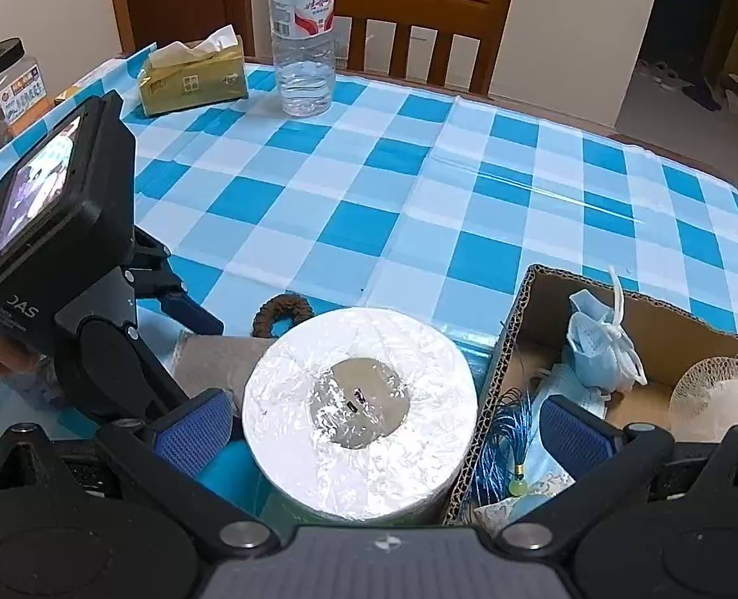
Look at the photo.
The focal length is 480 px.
which one closer to camera, the surface at (491, 484) or the surface at (661, 383)?
Answer:
the surface at (491, 484)
which one closer to camera, the surface at (614, 498) or the surface at (458, 342)?
Answer:
the surface at (614, 498)
which one closer to camera, the surface at (612, 376) or the surface at (672, 10)?
Answer:
the surface at (612, 376)
